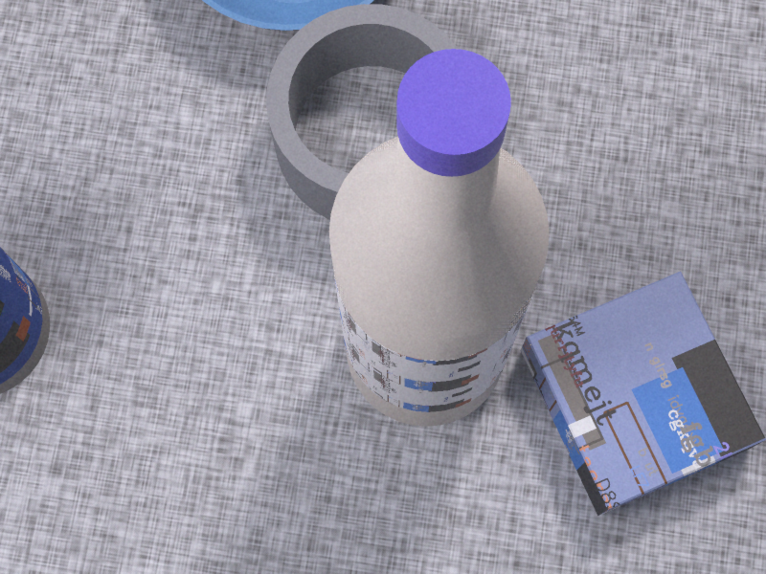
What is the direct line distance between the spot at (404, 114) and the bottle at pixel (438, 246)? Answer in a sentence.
Measured point to point, the spot at (404, 114) and the bottle at pixel (438, 246) are 73 mm apart.
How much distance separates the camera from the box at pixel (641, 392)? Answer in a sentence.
The distance from the camera to the box at pixel (641, 392) comes out to 609 mm.
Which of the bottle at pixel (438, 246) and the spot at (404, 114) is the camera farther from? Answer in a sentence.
For the bottle at pixel (438, 246) versus the spot at (404, 114), the deeper object is the bottle at pixel (438, 246).
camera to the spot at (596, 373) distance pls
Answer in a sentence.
The estimated depth of the spot at (596, 373) from the camera is 612 mm.
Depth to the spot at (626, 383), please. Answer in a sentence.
Measured from the camera, the spot at (626, 383) is 611 mm away.
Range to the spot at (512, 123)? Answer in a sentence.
The spot at (512, 123) sits 677 mm from the camera.
